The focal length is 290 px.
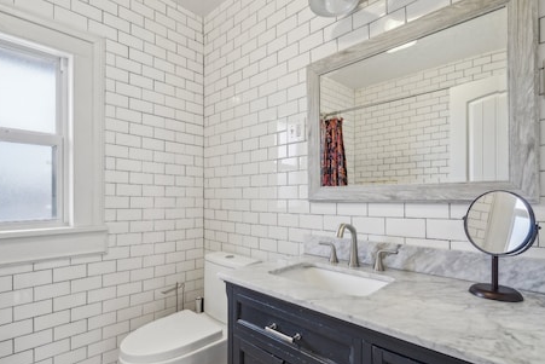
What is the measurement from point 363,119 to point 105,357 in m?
2.16

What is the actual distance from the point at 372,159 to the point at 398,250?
46cm

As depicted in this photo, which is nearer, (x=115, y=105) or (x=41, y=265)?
(x=41, y=265)

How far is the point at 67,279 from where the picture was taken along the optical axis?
1.71m

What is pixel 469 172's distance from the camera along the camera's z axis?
3.81ft

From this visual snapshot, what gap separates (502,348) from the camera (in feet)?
2.04

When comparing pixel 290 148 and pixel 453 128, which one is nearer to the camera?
pixel 453 128

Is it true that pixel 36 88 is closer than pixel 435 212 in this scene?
No

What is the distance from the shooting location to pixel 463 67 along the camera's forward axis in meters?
1.22

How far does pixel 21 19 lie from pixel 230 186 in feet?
4.96

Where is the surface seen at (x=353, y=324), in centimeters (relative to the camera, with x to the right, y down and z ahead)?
(24, 42, 82)

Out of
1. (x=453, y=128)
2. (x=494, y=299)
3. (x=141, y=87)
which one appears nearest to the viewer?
(x=494, y=299)

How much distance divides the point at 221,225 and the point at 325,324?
1.48 m

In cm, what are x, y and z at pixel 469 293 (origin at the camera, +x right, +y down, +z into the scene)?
(67, 38, 97)

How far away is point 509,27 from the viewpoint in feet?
3.58

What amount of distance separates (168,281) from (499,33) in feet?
7.63

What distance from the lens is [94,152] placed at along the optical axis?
6.11 feet

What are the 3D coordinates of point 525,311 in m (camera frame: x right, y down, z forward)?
(0.73, 0.38, 0.82)

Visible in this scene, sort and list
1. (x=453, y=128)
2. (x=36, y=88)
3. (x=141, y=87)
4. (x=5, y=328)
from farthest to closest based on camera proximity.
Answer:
1. (x=141, y=87)
2. (x=36, y=88)
3. (x=5, y=328)
4. (x=453, y=128)

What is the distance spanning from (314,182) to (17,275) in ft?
5.62

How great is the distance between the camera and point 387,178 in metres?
1.40

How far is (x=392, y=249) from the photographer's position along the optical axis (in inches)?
51.3

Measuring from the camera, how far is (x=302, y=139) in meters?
1.75
